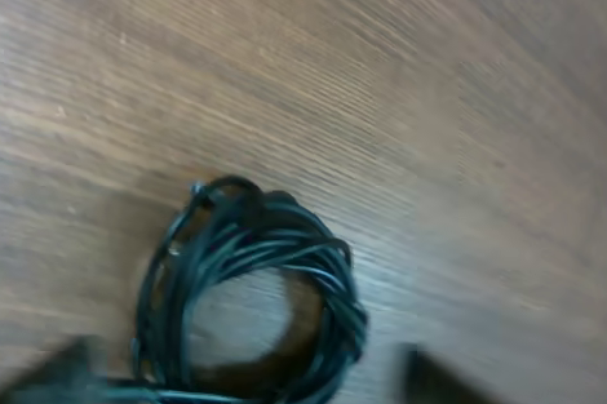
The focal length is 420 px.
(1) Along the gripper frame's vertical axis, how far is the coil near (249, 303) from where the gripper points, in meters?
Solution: You'd move 0.038 m down.
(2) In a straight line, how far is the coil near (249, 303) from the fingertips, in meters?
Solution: 0.078 m away.
